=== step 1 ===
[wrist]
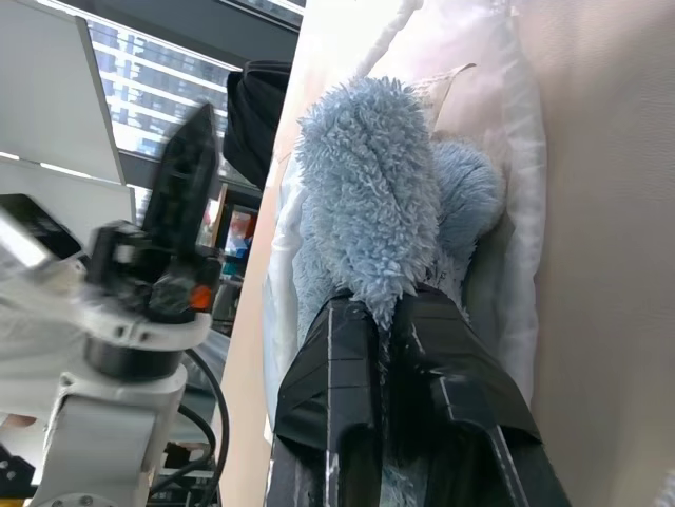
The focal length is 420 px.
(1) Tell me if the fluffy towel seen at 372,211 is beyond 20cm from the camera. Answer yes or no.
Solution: no
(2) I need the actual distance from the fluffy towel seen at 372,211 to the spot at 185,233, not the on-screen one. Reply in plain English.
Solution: The direct distance between the fluffy towel seen at 372,211 and the spot at 185,233 works out to 13.7cm.
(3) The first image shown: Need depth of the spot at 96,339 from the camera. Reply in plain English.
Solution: The camera is separated from the spot at 96,339 by 19.6cm.
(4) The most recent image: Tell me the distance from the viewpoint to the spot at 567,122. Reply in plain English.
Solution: The camera is separated from the spot at 567,122 by 10.3cm.
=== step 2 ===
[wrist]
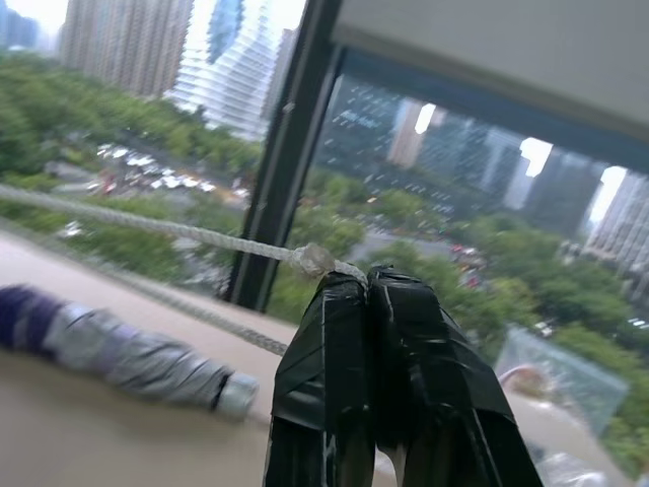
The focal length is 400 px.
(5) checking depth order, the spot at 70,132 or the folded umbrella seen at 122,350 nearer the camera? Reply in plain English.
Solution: Looking at the spot at 70,132 and the folded umbrella seen at 122,350, what sits nearer the lens is the folded umbrella seen at 122,350.
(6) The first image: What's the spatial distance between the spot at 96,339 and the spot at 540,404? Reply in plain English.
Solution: The segment joining the spot at 96,339 and the spot at 540,404 has a length of 19.0cm.
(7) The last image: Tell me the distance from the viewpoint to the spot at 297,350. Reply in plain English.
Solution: The spot at 297,350 has a depth from the camera of 6.8cm.
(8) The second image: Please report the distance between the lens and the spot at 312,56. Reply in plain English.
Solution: From the lens, the spot at 312,56 is about 76.1cm away.
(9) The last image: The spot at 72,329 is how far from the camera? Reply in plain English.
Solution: Measured from the camera, the spot at 72,329 is 33.0cm away.
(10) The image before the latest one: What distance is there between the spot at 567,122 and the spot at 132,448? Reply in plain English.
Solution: Taking depth into account, the spot at 567,122 and the spot at 132,448 are 22.1cm apart.
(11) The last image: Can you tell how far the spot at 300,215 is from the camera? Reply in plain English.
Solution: Relative to the camera, the spot at 300,215 sits at a depth of 87.6cm.
